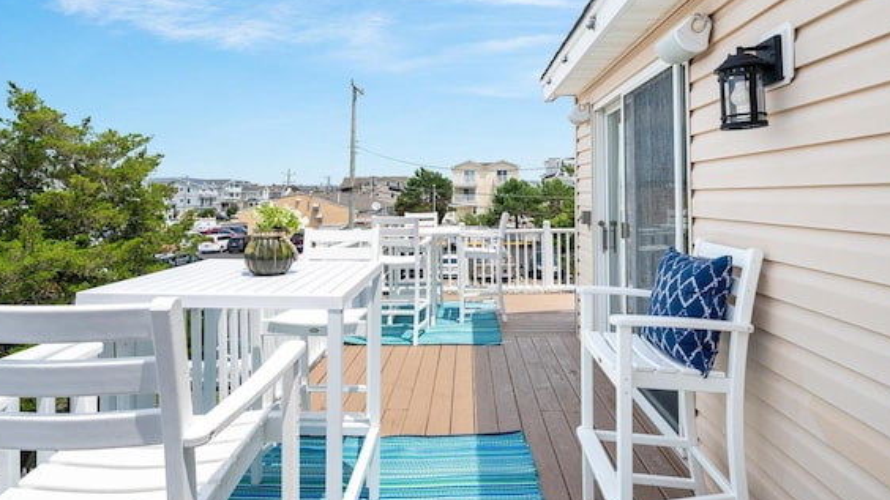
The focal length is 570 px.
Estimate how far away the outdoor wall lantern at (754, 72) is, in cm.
198.9
